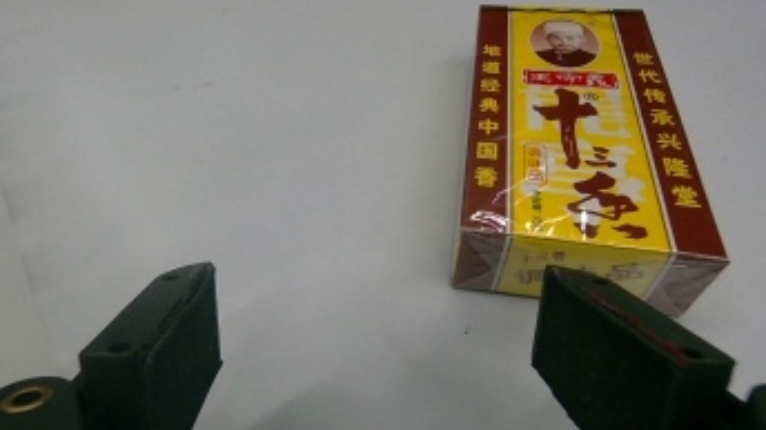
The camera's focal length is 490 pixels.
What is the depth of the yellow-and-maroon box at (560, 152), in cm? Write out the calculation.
Actual size: about 5.7 cm
Edge pixels: (468, 143), (696, 167)
Size in the image = sqrt((696 - 468)^2 + (167 - 143)^2) = 229 px
Depth = focal length * actual size / size in the image = 490 * 5.7 / 229 = 12.2 cm
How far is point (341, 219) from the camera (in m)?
0.154
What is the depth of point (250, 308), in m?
0.136
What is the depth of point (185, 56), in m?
0.225
